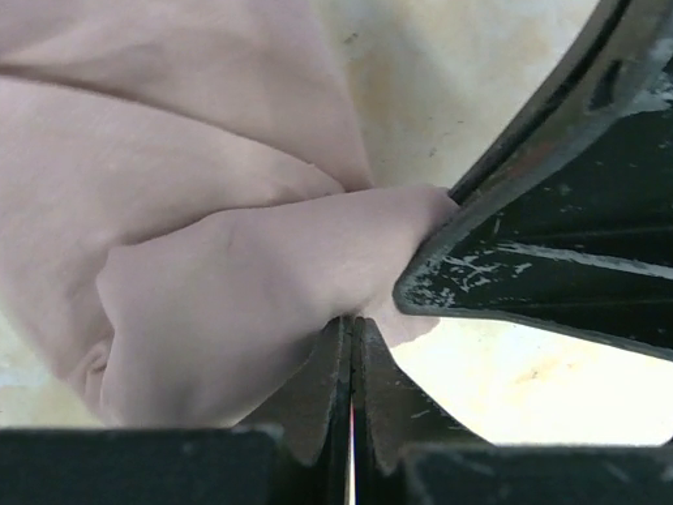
How distant is the point at (343, 299) from the point at (132, 238) (cm)?
Answer:
5.5 cm
what depth is the point at (583, 367) at
Give it in cm.
Answer:
20.5 cm
What distance separates the point at (312, 418) from the camera (cm)?
Answer:
8.3 cm
From this vantage point, how far off is the point at (343, 299) (cm)?
Answer:
14.5 cm
I'm trying to figure out if the point at (485, 8) or the point at (74, 64) is closer to the camera. Which?
Answer:
The point at (74, 64)
